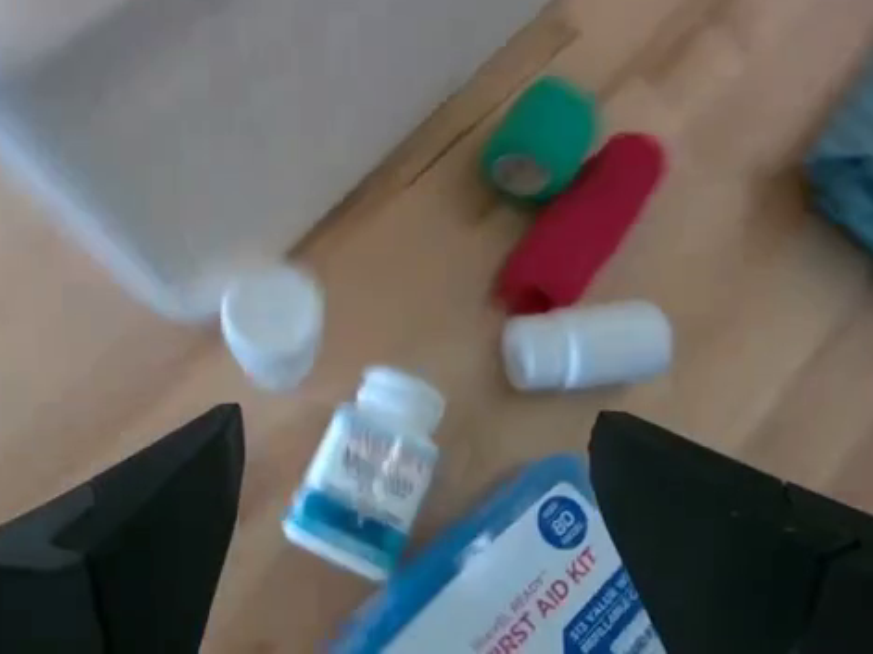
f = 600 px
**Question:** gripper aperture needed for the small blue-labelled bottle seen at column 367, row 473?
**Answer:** Approx. 0.049 metres

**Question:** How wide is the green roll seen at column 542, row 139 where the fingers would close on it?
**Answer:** Approx. 0.048 metres

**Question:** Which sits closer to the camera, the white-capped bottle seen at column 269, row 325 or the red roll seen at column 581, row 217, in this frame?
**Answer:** The white-capped bottle

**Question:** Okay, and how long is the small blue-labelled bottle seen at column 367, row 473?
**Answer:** Approx. 0.083 metres

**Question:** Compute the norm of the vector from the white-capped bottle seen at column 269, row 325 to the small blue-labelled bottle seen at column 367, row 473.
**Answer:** Approx. 0.075 metres

